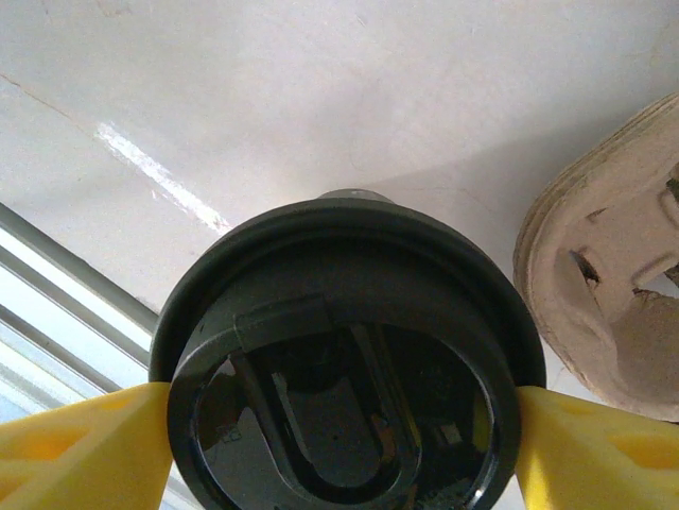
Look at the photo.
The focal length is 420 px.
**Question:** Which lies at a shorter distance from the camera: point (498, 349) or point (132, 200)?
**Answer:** point (498, 349)

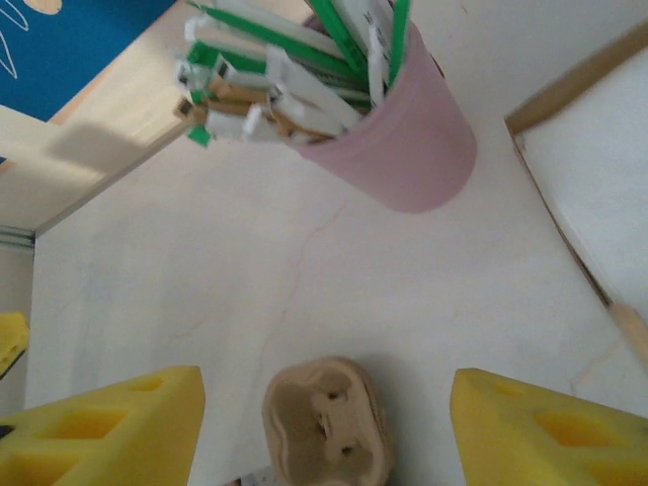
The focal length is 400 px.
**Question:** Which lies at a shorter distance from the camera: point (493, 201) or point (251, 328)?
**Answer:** point (493, 201)

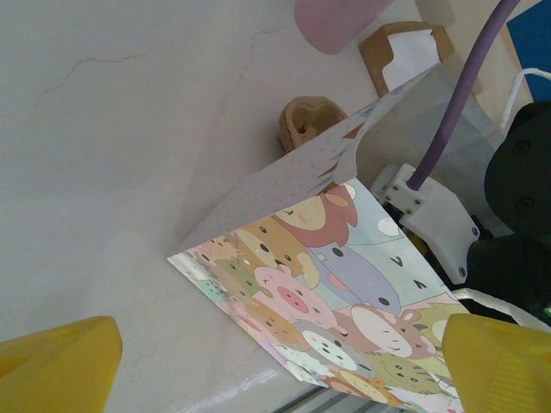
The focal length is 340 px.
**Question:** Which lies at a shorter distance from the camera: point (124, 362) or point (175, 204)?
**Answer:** point (124, 362)

